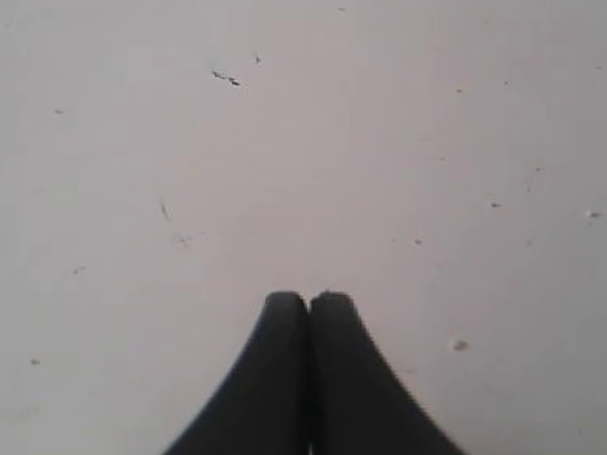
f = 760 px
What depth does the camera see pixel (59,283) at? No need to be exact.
262 mm

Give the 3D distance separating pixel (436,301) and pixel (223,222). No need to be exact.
79 mm

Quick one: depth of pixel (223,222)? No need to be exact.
272 mm

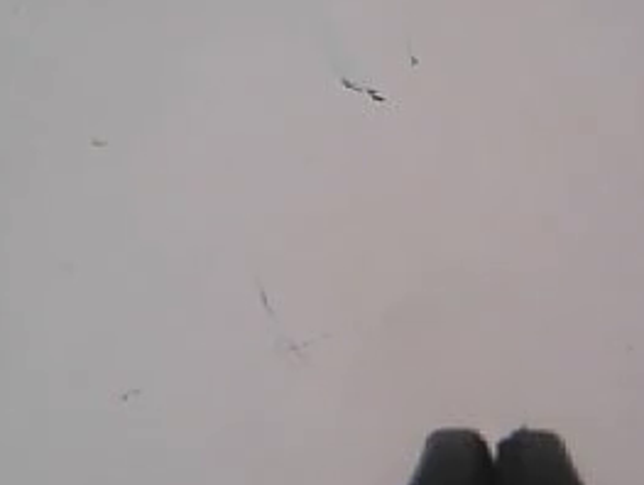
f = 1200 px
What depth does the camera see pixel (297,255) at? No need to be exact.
287 mm

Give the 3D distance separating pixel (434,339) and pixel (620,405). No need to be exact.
43 mm

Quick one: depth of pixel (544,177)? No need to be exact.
290 mm

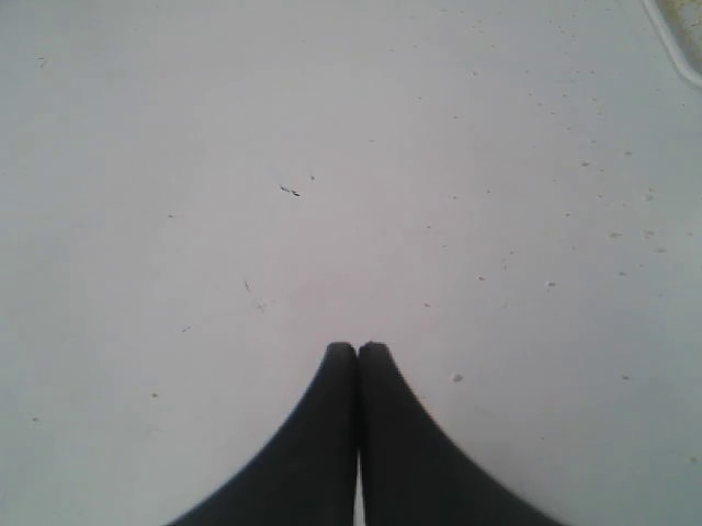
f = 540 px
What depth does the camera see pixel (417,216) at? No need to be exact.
295 mm

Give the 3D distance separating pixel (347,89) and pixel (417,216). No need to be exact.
132 mm

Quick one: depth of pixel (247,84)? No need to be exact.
392 mm

